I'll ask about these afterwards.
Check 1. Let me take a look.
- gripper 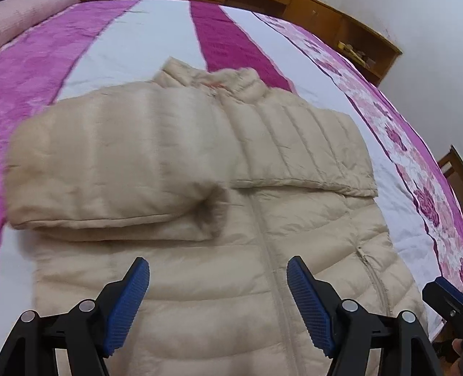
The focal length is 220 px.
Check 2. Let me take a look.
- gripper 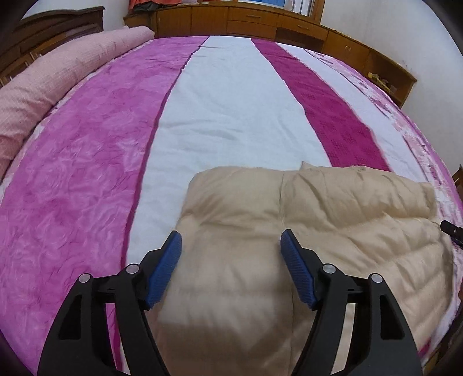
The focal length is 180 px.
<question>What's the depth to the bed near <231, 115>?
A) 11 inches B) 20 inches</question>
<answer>A) 11 inches</answer>
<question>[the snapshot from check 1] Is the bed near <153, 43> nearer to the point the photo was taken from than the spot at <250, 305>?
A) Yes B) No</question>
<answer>B) No</answer>
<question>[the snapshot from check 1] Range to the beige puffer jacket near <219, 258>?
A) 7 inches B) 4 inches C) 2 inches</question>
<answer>A) 7 inches</answer>
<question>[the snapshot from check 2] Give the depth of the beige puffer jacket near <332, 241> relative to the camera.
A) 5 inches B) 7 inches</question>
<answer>A) 5 inches</answer>
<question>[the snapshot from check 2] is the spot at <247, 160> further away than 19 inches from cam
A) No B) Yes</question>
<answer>A) No</answer>
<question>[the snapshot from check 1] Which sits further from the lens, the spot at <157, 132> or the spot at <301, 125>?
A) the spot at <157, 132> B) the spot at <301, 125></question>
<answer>B) the spot at <301, 125></answer>
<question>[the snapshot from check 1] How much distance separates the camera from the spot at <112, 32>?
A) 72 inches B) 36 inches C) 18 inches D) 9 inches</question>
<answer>C) 18 inches</answer>
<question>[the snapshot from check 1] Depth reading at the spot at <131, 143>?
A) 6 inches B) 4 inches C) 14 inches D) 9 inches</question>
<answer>A) 6 inches</answer>
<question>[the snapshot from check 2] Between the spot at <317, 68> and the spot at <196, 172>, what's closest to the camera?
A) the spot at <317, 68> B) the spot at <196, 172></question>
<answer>B) the spot at <196, 172></answer>
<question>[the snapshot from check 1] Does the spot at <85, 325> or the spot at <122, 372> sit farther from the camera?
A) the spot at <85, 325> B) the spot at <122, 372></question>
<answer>B) the spot at <122, 372></answer>
